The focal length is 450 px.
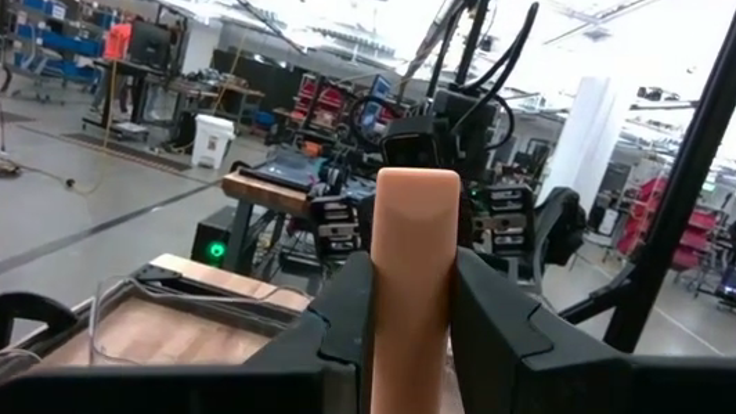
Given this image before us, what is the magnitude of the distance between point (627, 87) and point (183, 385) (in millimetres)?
5527

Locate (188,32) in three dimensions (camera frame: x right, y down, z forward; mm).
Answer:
(-2194, -2135, 5404)

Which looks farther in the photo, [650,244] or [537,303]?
[650,244]

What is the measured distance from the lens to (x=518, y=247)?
14.04 inches

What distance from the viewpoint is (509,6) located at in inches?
183.07

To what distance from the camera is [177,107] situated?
5.45 metres

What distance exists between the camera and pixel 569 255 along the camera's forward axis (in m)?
2.96

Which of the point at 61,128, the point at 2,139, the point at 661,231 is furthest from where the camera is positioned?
the point at 61,128

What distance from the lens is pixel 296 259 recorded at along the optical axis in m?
2.74

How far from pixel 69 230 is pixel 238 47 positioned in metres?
3.32

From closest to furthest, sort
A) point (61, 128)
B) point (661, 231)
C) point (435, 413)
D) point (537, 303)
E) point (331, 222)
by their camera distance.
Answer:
point (537, 303) < point (435, 413) < point (331, 222) < point (661, 231) < point (61, 128)

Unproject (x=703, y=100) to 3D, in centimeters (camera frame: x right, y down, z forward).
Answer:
(46.3, -14.7, 60.9)

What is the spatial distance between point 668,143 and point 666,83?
71.4 cm

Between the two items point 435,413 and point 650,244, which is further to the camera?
point 650,244

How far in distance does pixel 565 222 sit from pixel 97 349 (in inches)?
111.66

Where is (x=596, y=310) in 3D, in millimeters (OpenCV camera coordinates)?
(336, 152, 658)

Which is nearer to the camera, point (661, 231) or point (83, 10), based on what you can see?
point (661, 231)

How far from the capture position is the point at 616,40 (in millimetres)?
4686

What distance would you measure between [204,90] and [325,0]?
5.983 feet

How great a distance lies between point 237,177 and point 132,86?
14.547 ft

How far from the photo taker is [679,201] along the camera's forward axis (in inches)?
24.43

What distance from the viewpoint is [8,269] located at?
2.23m

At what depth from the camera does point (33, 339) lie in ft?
1.65
